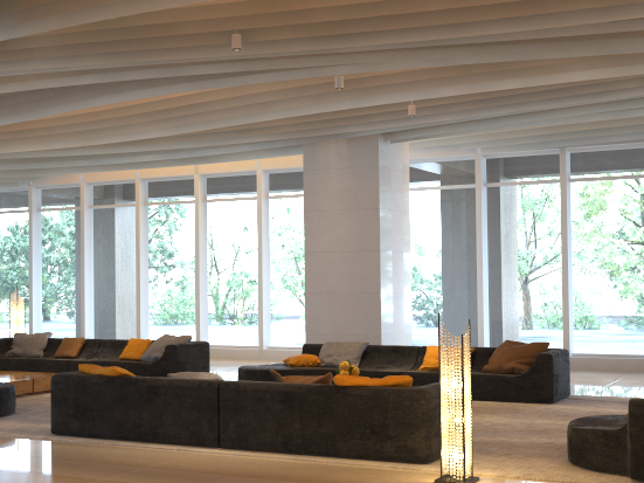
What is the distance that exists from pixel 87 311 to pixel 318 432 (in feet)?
43.6

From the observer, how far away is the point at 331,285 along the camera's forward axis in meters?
15.7

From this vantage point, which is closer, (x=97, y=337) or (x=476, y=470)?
(x=476, y=470)

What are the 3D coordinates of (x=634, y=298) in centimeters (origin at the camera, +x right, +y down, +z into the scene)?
(482, 89, 1636)

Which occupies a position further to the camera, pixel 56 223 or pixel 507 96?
pixel 56 223

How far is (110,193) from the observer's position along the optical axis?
2081cm

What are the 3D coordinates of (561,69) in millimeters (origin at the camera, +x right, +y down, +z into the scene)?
(2501, -1798, 11039)

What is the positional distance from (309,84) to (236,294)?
303 inches

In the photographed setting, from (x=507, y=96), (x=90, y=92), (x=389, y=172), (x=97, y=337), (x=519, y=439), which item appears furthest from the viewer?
(x=97, y=337)

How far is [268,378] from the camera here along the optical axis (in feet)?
42.6

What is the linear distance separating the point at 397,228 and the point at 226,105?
3962 millimetres

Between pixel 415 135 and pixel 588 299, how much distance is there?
13.4 feet

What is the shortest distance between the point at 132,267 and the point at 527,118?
31.3 ft

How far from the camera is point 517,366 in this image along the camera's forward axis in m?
12.3

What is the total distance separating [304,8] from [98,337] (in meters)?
13.4

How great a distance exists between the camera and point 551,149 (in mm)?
16781

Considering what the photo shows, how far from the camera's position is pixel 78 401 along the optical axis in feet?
30.9

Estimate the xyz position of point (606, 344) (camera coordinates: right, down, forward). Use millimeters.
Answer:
(4440, 1615, 16526)

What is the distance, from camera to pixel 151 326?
20.3m

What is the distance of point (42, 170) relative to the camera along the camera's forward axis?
1911 centimetres

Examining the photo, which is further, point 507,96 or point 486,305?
point 486,305

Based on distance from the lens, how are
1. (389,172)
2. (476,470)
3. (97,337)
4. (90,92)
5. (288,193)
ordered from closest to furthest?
(476,470) < (90,92) < (389,172) < (288,193) < (97,337)

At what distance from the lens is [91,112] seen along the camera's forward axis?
14588mm
